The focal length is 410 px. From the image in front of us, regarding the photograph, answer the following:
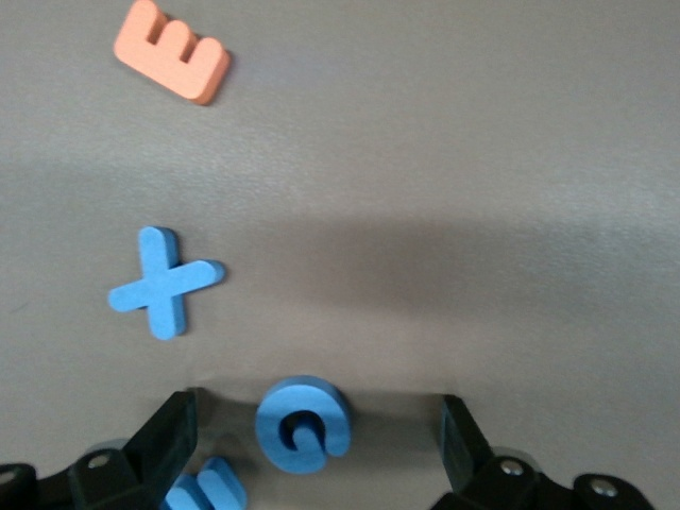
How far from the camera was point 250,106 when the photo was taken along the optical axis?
0.447 feet

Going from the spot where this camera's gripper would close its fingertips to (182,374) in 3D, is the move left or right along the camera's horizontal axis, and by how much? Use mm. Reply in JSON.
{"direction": "left", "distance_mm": 48}

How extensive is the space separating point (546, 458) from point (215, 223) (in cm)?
14.3

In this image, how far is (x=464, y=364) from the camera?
0.469 ft

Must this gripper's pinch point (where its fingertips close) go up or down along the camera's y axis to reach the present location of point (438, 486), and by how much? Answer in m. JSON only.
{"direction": "down", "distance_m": 0.020}

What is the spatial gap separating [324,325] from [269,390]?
3.1 cm

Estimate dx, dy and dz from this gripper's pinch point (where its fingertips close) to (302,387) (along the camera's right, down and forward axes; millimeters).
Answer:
(-4, -19, -25)

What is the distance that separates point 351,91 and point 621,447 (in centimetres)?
15.5

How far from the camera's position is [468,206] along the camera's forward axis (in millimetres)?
137

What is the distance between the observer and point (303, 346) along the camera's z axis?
0.474 ft

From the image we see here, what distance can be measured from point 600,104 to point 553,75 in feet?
0.059

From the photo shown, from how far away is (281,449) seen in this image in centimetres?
14.1

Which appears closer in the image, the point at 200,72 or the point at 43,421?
the point at 200,72

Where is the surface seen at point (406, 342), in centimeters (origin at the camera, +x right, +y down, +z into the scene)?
(2.2, 2.9, 14.3)

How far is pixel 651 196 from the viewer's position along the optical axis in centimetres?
13.4

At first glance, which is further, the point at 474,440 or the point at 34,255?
the point at 34,255

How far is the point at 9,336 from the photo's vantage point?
0.148 m

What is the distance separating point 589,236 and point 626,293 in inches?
0.93

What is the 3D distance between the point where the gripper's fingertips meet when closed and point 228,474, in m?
0.038

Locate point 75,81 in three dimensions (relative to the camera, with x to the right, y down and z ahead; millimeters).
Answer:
(-90, -60, 137)

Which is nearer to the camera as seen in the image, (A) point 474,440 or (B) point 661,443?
(A) point 474,440

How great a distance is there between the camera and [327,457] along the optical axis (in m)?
0.149

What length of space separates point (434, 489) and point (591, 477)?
0.213 feet

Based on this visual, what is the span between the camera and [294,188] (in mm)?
139

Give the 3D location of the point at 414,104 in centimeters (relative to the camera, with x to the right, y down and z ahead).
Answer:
(2.3, -5.1, 13.4)
